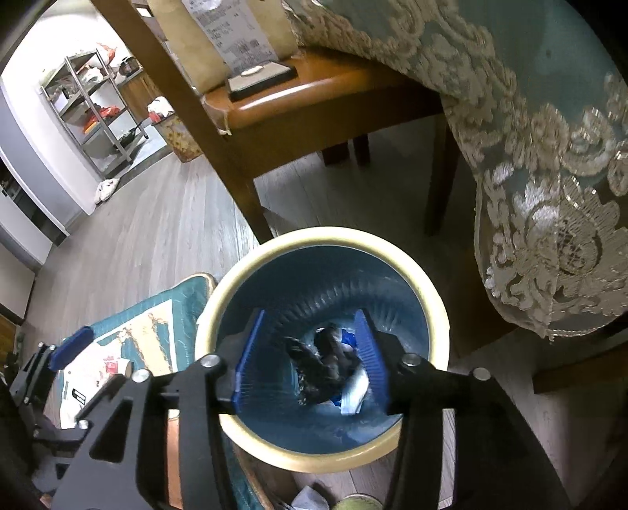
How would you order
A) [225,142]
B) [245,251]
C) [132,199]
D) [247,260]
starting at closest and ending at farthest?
[225,142]
[247,260]
[245,251]
[132,199]

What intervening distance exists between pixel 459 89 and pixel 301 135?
0.553 feet

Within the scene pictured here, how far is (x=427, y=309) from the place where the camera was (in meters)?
0.209

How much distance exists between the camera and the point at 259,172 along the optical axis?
0.865 feet

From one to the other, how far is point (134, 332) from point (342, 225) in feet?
1.740

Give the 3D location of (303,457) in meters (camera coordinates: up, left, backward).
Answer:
(-0.177, 0.006, -0.158)

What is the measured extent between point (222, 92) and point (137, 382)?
0.352 m

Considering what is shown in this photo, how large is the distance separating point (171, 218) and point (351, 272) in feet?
2.718

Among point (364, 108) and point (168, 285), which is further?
point (168, 285)

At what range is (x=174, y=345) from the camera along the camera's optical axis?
274 millimetres

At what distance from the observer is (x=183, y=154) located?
105.4 cm

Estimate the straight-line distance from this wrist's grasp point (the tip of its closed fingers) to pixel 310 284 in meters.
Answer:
0.209

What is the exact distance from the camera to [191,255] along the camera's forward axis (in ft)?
2.293

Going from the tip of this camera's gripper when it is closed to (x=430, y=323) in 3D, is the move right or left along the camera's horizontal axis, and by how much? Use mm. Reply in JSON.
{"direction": "right", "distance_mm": 110}

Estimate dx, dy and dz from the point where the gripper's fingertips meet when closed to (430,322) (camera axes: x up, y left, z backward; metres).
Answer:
(-0.025, -0.111, -0.072)

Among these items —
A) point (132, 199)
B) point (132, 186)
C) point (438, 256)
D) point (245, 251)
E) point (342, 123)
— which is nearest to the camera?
point (342, 123)

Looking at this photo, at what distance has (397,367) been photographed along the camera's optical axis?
73 millimetres

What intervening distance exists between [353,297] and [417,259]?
0.824ft

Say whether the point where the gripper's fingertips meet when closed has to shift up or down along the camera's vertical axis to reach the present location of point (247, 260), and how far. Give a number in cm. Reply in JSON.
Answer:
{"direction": "up", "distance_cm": 3.1}

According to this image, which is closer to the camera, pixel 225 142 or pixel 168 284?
pixel 225 142

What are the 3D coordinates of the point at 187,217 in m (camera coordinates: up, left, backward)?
(0.147, 0.465, -0.818)

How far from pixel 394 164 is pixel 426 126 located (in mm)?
321

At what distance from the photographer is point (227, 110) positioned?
20.7cm

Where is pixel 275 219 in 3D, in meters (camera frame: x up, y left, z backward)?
(0.105, 0.104, -0.689)

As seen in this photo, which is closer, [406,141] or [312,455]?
[312,455]

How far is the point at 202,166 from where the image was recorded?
1.015 meters

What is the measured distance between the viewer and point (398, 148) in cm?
75.6
